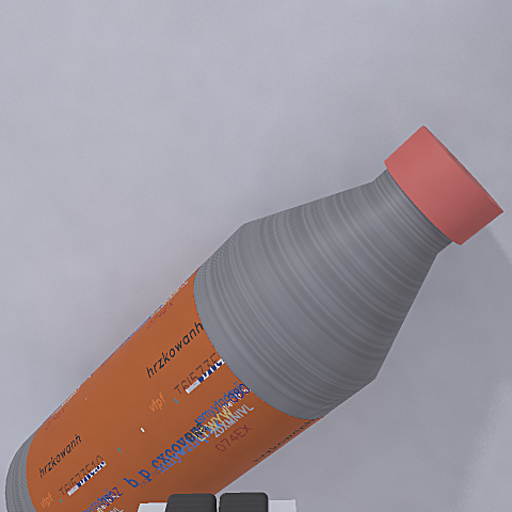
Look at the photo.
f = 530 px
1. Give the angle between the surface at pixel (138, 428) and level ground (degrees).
~25°.
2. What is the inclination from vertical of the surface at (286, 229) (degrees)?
~21°.
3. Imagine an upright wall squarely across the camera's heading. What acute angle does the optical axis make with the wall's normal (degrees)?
~64°.
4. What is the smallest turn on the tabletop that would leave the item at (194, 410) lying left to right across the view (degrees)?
~48°.
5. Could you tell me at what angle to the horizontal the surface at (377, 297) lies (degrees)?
~28°.
